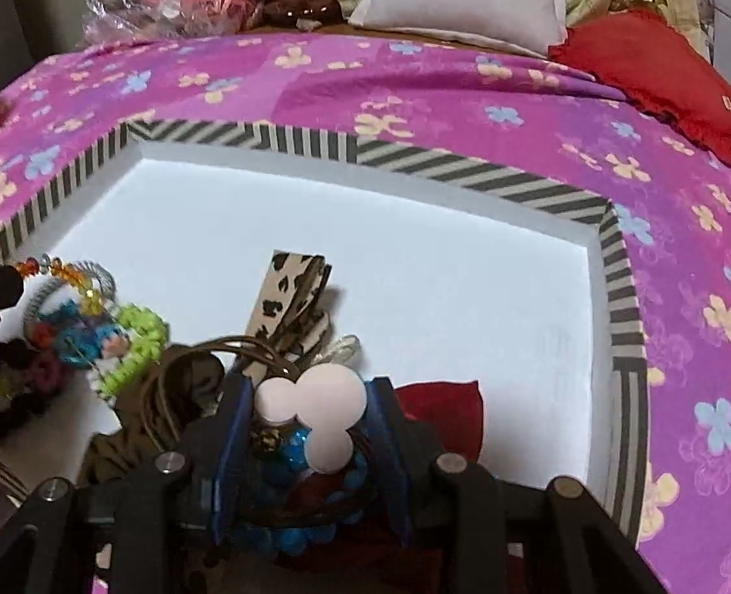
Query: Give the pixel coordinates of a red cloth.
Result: (443, 412)
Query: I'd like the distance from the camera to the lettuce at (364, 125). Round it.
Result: not in frame
